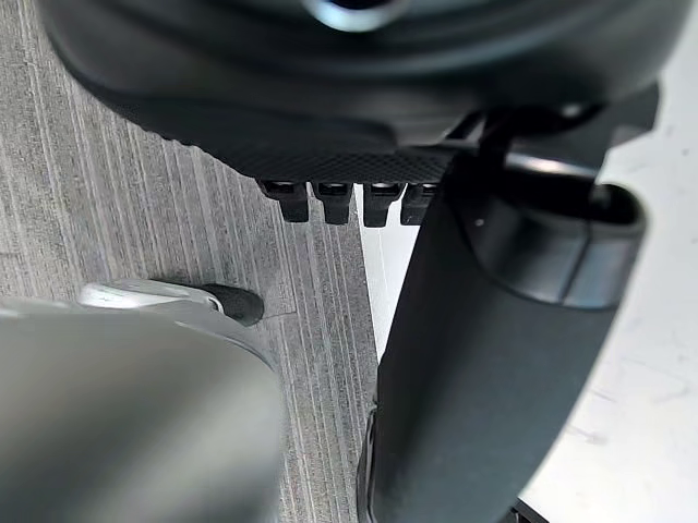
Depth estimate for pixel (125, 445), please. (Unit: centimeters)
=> It's about 7.7 cm away.
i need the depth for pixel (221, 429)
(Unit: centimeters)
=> Maybe 12.0 cm.
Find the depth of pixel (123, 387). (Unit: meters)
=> Somewhere near 0.088 m.
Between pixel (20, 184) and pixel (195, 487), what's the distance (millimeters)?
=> 622 mm
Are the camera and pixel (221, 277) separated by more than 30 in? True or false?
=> False
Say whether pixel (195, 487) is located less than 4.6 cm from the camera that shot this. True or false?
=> False
